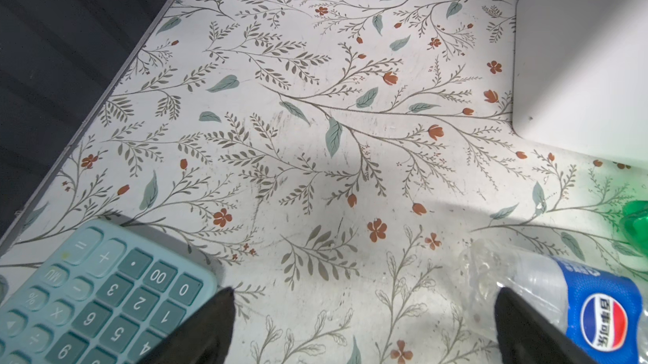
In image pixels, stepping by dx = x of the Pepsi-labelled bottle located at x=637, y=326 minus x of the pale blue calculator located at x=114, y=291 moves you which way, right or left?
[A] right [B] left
[A] right

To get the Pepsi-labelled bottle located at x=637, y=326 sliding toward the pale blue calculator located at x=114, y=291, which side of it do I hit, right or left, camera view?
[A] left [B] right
[B] right

